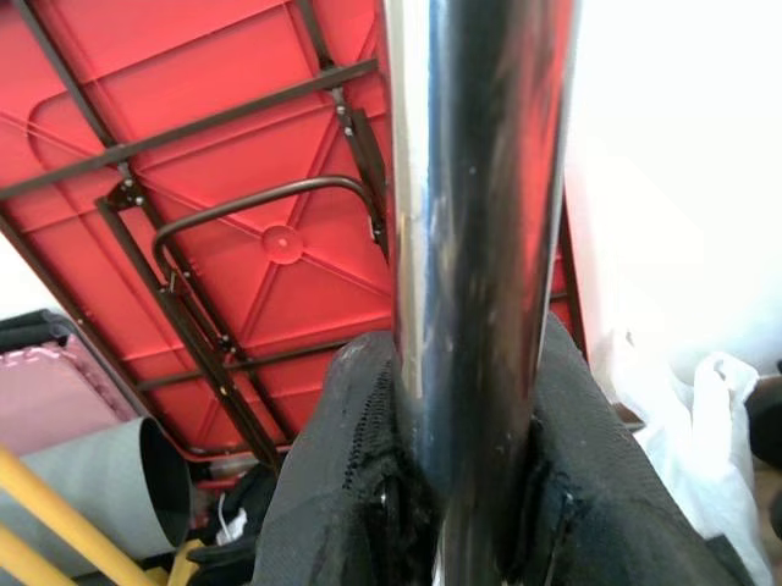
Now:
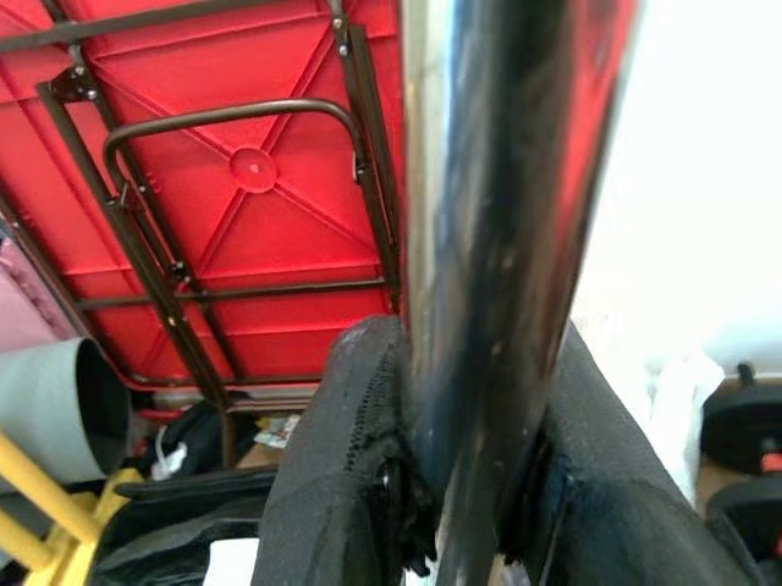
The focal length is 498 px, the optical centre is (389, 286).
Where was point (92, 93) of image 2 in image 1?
[139, 200]
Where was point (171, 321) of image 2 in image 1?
[223, 391]
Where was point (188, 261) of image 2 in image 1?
[233, 334]
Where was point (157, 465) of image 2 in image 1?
[220, 534]
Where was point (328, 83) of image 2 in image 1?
[338, 161]
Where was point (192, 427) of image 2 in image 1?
[249, 492]
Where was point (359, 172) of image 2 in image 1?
[377, 233]
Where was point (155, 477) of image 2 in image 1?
[221, 544]
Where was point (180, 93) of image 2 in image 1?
[212, 188]
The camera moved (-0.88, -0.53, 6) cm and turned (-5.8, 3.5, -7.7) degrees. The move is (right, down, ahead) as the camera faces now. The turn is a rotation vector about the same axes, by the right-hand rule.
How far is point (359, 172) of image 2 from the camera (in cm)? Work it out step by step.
Match in image 1: (377, 233)
Lens distortion: small
Without the rotation = (377, 233) rotated by (5.8, -3.5, 7.7) degrees = (357, 178)
Disparity in y = 178 - 172 = 6 px, too small to triangulate
Estimated depth ≈ 64.9 cm
